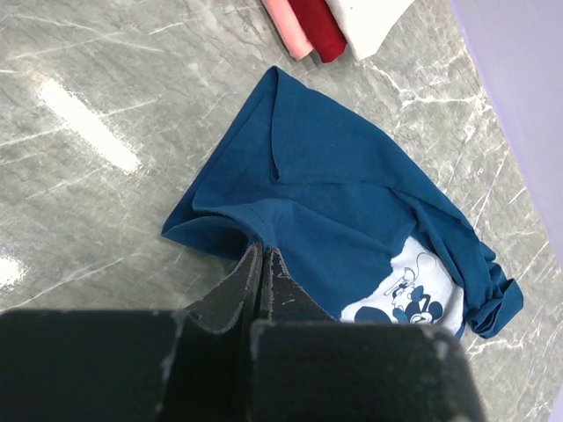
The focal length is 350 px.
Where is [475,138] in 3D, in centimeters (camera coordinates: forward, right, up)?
(51.1, 29.2, 11.2)

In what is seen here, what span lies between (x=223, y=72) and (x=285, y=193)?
0.409 ft

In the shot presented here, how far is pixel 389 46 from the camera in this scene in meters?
0.405

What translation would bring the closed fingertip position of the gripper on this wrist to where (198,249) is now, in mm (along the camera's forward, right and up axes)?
(154, -66, -14)

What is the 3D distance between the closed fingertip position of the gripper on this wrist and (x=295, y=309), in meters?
0.068

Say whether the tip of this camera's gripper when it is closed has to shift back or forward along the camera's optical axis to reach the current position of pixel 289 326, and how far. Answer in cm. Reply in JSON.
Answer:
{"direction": "back", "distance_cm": 11.6}

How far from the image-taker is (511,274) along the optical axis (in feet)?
1.974

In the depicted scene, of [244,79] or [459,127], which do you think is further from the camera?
[459,127]

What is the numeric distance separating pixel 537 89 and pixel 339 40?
0.342m

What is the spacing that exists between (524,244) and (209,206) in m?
0.600

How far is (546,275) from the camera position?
2.216 feet

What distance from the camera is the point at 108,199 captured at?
26.5 centimetres

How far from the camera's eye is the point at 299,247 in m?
0.343

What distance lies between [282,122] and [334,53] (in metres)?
0.080

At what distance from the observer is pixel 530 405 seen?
683 millimetres

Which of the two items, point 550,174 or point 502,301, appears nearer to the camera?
point 502,301

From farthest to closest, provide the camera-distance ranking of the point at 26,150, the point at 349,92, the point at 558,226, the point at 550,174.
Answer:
the point at 558,226 > the point at 550,174 > the point at 349,92 > the point at 26,150

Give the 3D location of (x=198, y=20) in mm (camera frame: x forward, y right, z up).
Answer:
(289, -69, 163)

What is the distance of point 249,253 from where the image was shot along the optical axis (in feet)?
0.436

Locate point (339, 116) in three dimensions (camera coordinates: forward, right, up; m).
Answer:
(0.361, 0.063, 0.102)

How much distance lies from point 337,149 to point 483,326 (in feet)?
1.190

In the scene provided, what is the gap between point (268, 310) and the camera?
0.269 ft

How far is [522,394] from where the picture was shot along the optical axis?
0.662 m

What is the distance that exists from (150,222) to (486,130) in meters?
0.508

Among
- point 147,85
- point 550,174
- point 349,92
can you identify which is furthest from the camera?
point 550,174

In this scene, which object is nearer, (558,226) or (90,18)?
(90,18)

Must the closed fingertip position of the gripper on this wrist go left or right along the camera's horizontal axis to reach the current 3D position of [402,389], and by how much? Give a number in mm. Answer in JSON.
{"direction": "right", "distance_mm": 16}
